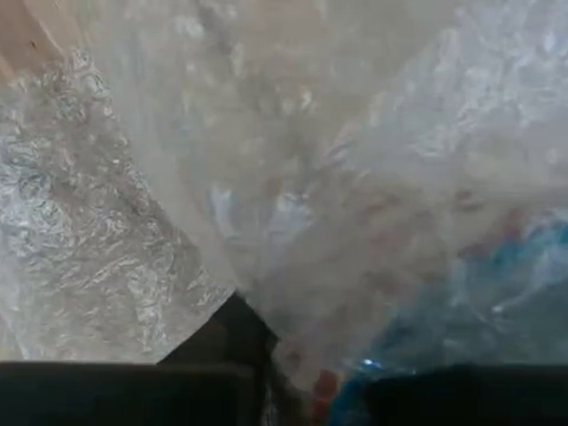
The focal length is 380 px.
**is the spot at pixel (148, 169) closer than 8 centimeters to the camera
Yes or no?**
no

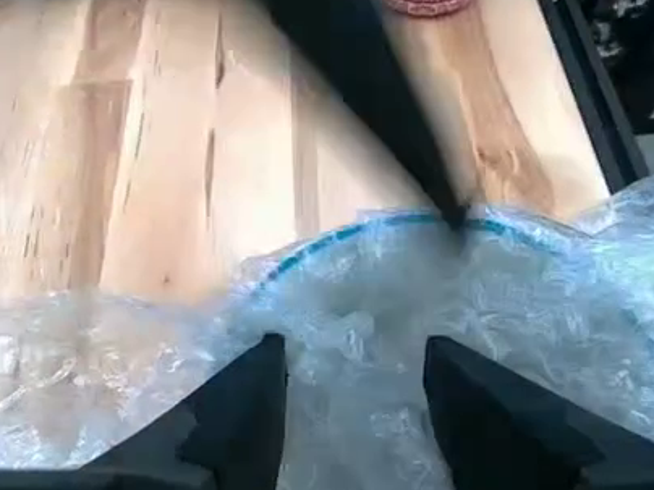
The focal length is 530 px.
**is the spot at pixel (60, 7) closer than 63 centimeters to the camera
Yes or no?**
yes

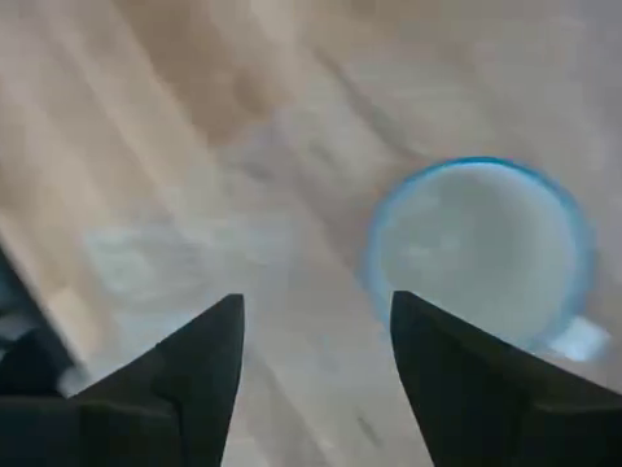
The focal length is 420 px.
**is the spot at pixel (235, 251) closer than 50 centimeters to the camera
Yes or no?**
yes

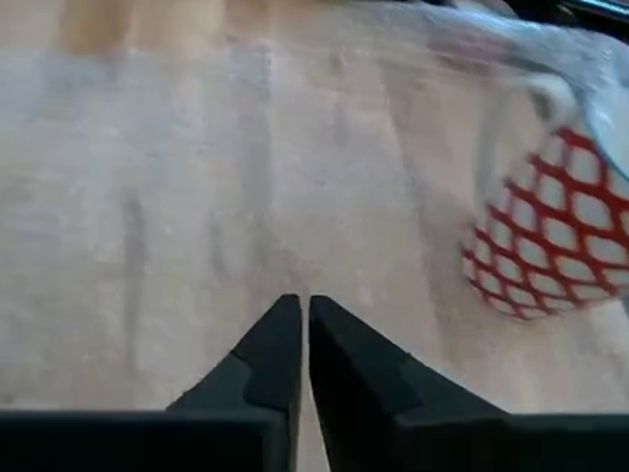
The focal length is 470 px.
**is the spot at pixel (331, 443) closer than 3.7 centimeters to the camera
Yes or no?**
no

